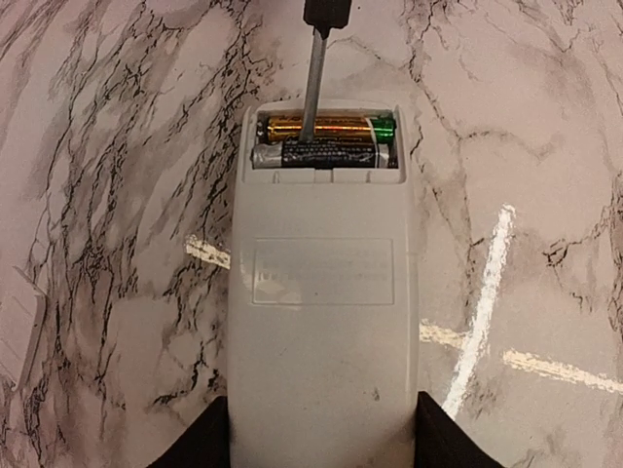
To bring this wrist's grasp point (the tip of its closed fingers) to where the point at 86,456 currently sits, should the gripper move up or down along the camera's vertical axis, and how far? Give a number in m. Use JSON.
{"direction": "down", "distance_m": 0.037}

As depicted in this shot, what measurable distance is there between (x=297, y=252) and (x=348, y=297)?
0.02 metres

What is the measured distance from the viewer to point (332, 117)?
0.10m

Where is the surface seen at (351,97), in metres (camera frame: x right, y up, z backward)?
(0.013, 0.054, -0.117)

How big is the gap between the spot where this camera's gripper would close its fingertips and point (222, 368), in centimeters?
3.5

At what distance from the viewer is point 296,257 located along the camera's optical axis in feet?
0.29

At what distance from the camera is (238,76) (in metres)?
0.12

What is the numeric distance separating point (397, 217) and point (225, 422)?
2.98 inches

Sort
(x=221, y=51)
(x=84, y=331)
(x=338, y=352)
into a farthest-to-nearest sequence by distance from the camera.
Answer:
(x=221, y=51), (x=84, y=331), (x=338, y=352)

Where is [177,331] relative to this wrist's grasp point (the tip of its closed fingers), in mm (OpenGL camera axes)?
(-49, 22, -10)

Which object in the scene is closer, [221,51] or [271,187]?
[271,187]

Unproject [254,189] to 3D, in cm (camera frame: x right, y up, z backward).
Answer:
(-1.8, 1.5, -9.4)

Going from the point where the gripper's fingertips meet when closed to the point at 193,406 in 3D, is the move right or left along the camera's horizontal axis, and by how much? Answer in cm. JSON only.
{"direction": "left", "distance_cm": 4.4}

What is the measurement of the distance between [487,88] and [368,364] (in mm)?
119

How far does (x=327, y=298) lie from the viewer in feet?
0.28

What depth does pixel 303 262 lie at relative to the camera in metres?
0.09

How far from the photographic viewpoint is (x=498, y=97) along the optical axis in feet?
0.38

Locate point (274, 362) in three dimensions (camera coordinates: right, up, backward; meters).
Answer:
(-0.011, -0.032, -0.082)

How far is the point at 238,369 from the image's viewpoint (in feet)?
0.27

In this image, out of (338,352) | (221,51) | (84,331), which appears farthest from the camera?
(221,51)

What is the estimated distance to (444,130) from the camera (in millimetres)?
113

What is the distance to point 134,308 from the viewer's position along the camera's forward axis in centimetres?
10.5

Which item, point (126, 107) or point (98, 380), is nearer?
point (98, 380)

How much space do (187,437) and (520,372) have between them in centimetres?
10.7

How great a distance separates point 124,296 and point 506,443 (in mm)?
150

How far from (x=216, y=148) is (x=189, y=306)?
0.190 feet

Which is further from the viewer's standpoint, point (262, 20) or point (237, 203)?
point (262, 20)
